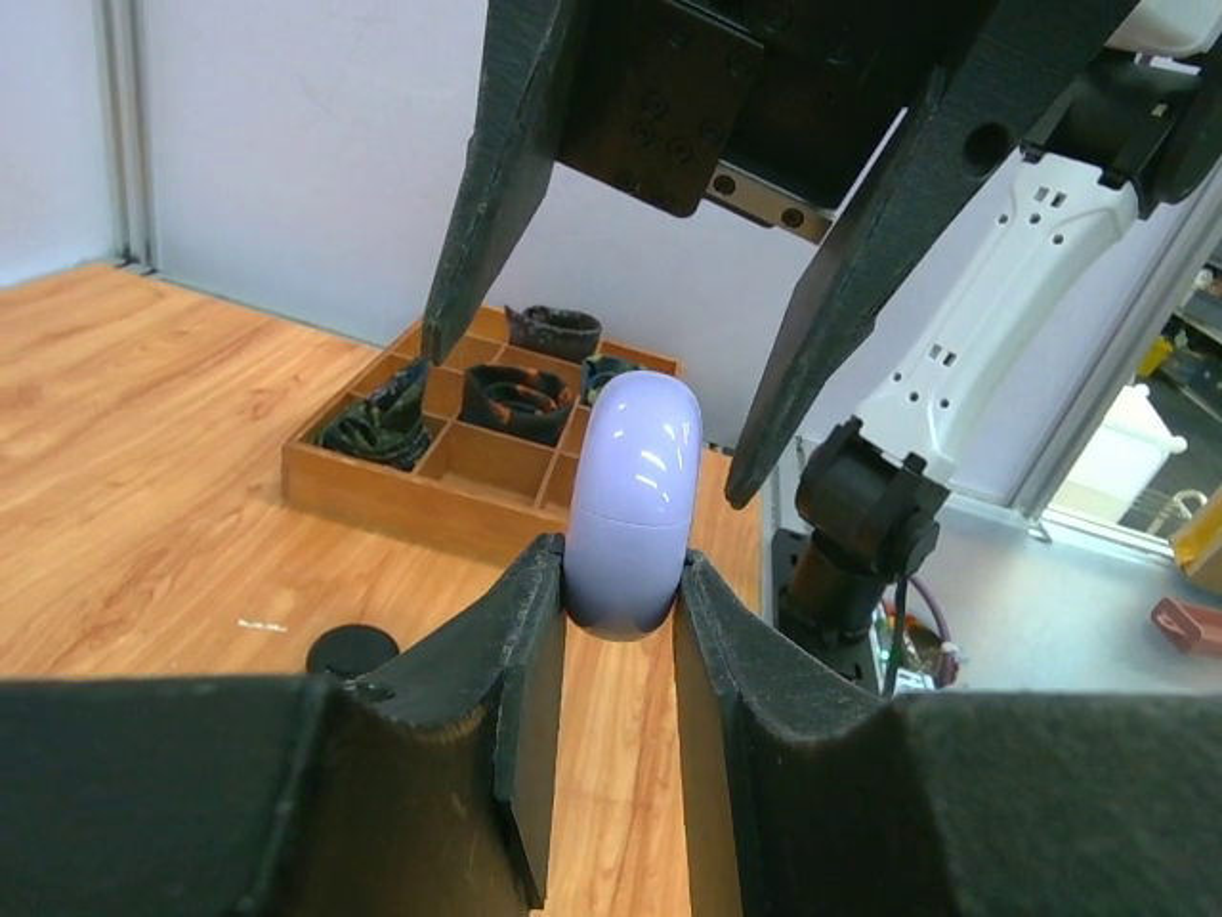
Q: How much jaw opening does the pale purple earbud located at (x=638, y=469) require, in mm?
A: 19 millimetres
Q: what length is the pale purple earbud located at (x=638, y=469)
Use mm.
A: 45 millimetres
